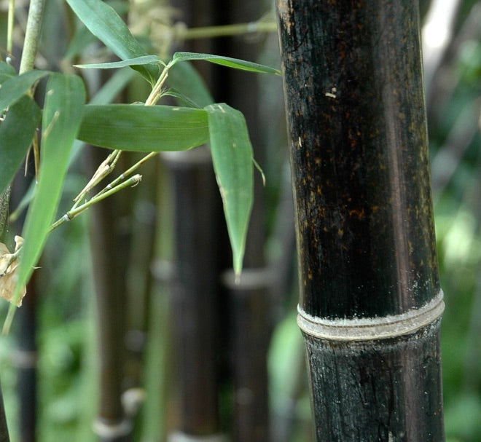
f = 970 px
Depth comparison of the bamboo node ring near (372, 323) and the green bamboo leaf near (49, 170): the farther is the bamboo node ring.
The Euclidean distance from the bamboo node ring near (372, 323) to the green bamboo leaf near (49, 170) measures 14 centimetres.
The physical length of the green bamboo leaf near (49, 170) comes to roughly 9 centimetres.
